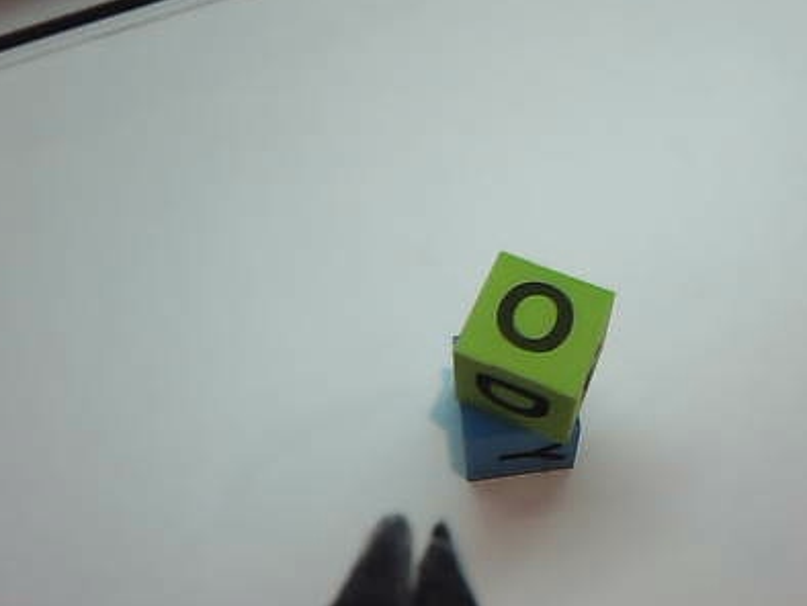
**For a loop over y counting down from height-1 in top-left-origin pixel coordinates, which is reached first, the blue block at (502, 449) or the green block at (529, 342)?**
the blue block

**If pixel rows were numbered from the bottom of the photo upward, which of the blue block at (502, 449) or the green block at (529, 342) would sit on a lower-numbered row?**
the blue block

